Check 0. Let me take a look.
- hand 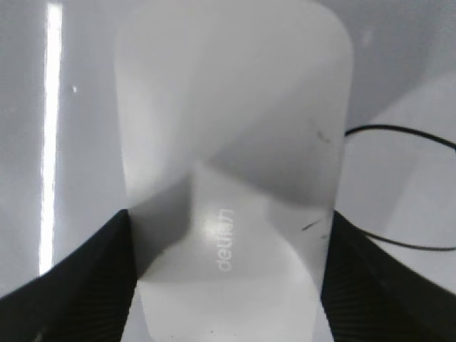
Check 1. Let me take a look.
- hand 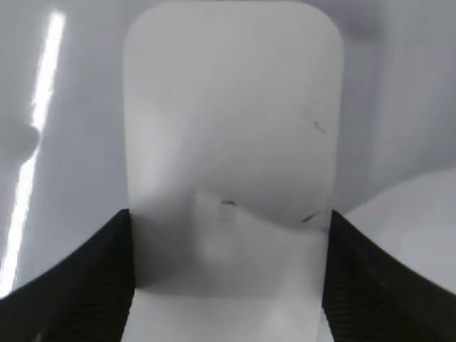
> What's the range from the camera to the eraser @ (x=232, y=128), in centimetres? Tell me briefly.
Estimated at 9.4 cm.
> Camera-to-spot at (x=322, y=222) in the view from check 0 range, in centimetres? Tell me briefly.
Maybe 10.3 cm.
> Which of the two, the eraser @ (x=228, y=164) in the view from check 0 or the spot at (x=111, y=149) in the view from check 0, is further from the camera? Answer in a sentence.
The spot at (x=111, y=149) in the view from check 0 sits farther back.
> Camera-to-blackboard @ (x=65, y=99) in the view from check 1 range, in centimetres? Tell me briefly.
13.5 cm.
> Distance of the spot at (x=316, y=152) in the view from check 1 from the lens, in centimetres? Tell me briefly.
I'd estimate 9.5 cm.
